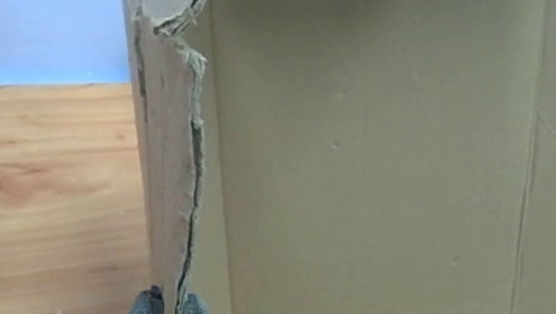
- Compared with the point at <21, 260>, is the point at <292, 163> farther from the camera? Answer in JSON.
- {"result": false}
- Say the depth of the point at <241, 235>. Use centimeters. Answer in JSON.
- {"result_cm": 35.7}
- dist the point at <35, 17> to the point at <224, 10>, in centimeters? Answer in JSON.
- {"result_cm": 38.0}
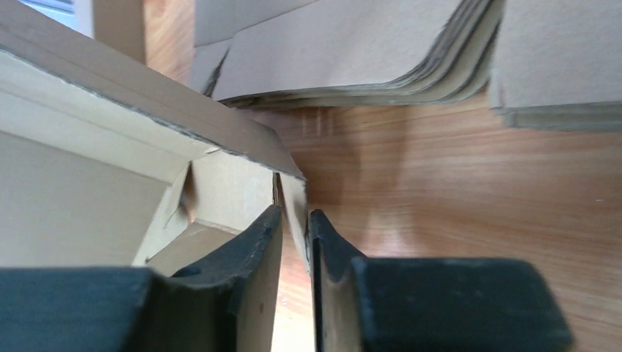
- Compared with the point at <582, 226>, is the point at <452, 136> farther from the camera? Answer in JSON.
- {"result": true}
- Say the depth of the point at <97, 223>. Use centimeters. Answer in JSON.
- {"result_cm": 29.9}
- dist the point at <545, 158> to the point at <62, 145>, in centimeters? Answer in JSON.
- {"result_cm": 33.3}
